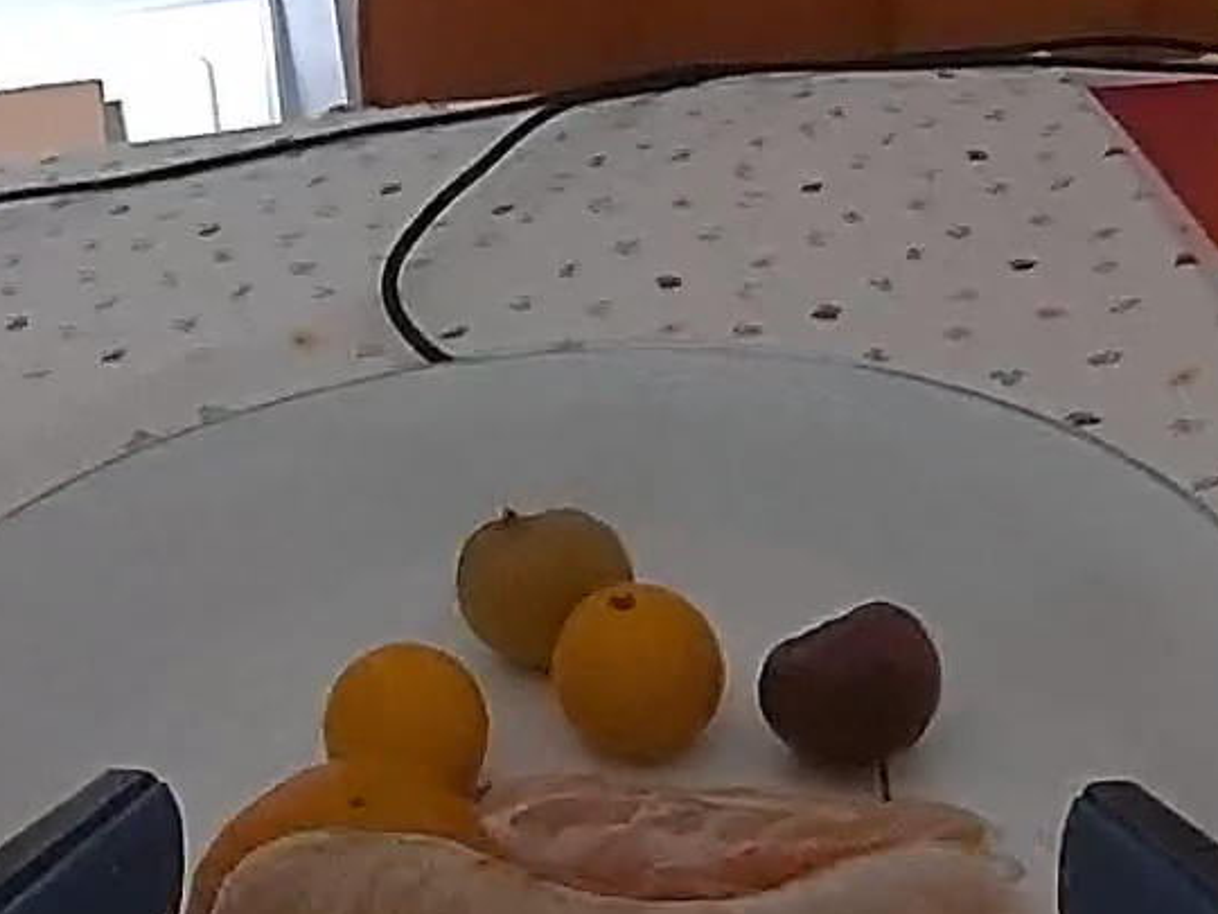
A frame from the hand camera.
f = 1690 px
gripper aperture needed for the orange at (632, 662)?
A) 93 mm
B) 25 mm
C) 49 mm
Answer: B)
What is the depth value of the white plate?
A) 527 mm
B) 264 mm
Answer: B)
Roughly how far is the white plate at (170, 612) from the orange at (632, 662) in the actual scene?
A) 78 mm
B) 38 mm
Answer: A)
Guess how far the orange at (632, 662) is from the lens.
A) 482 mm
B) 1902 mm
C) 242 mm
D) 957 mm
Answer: C)
